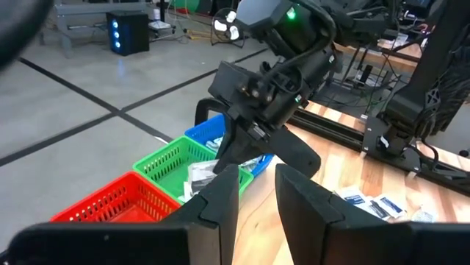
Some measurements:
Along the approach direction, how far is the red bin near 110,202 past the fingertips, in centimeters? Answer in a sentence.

For the fingertips to be even with the red bin near 110,202, the arm must advance 17.5 centimeters.

